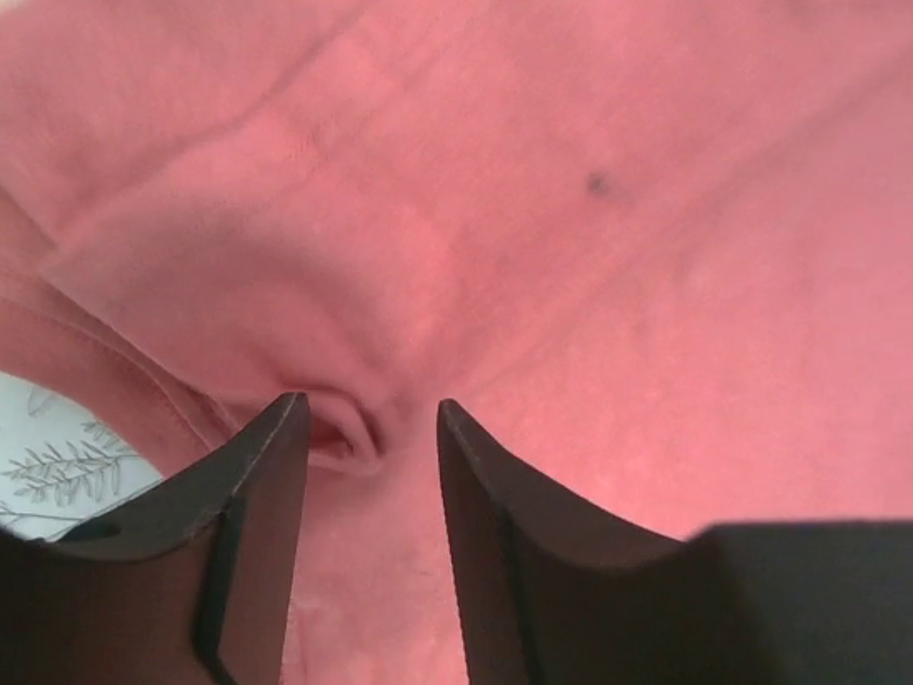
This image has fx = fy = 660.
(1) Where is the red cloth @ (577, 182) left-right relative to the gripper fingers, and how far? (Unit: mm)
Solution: 56 millimetres to the right
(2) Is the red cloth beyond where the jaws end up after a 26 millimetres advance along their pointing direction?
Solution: yes
